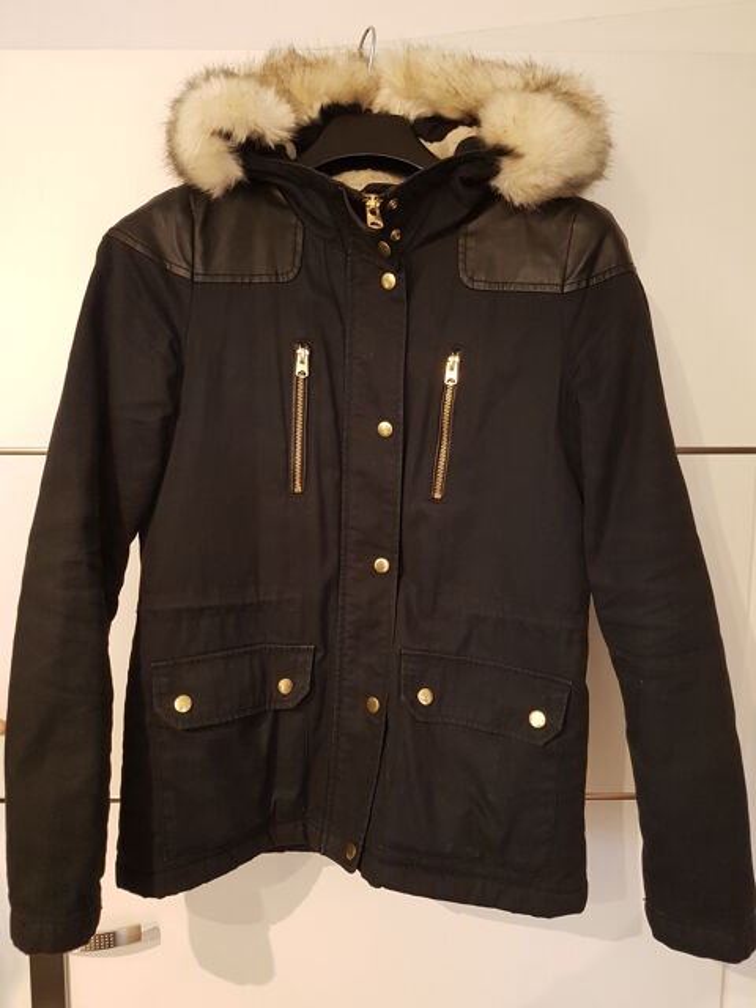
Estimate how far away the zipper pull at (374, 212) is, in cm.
67.6
